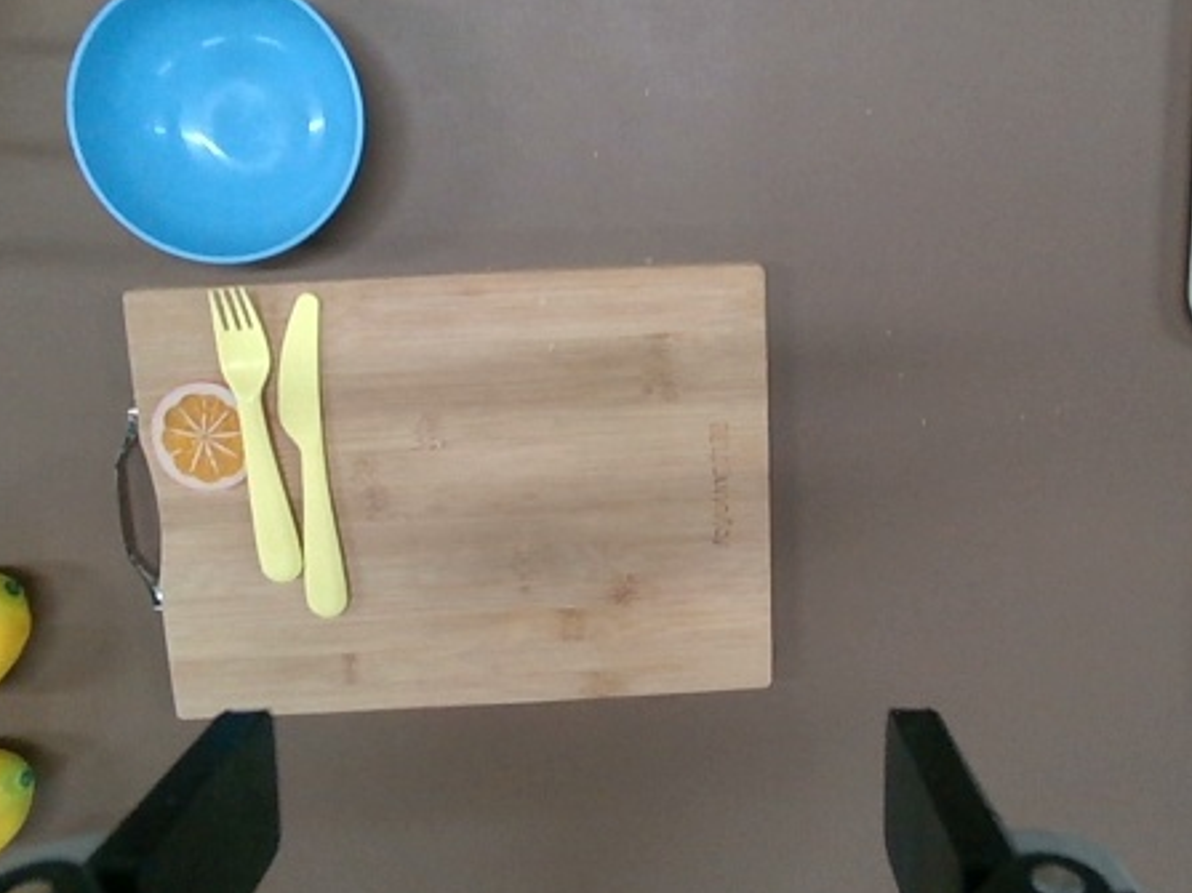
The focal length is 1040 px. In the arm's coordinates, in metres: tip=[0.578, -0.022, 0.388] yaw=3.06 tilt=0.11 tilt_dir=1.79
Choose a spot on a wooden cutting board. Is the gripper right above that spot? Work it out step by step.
Wooden cutting board: pixel (548, 438)
Going straight down, the gripper lands at: (603, 318)
Offset right in the image ≈ -0.030 m
Offset up in the image ≈ -0.063 m
Image right, in the arm's axes = (cos(yaw), sin(yaw)) = (cos(3.06), sin(3.06)) = (-0.997, 0.082)
Image up, in the arm's axes = (-sin(yaw), cos(yaw)) = (-0.082, -0.997)
Move = offset right * image right + offset up * image up = -0.030 * (-0.997, 0.082) + (-0.063) * (-0.082, -0.997) = (0.035, 0.060) m
Target = tip + move = (0.578, -0.022) + (0.035, 0.060) = (0.613, 0.038) m
Length of the move = sqrt(0.035^2 + 0.060^2) = 0.069 m
Lined up (within 0.02 m)? 0.069 >= 0.02, so no
